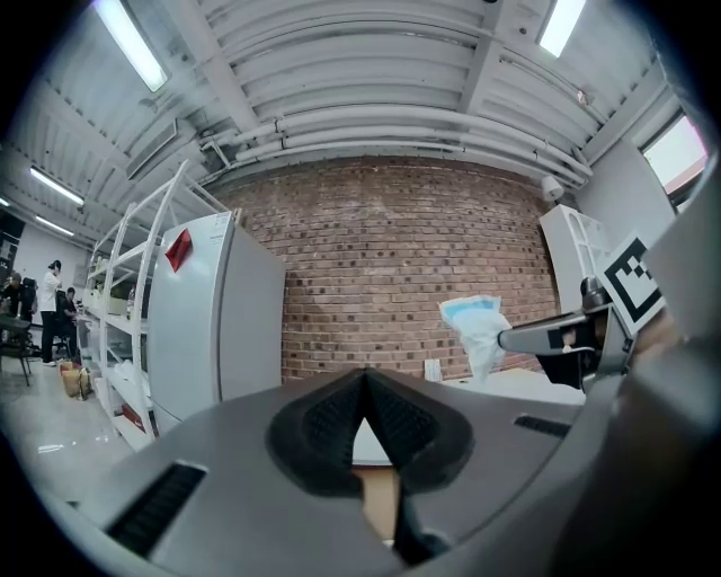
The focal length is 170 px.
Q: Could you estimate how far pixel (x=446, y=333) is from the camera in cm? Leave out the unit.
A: 97
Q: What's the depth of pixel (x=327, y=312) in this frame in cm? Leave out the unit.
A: 104
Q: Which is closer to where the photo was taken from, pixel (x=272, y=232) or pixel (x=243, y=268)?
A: pixel (x=243, y=268)
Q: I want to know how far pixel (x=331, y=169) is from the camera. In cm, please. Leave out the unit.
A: 127
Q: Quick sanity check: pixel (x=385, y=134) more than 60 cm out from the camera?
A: yep
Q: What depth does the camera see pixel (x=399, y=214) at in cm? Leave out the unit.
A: 115
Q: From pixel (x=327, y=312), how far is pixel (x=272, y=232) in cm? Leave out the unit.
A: 76
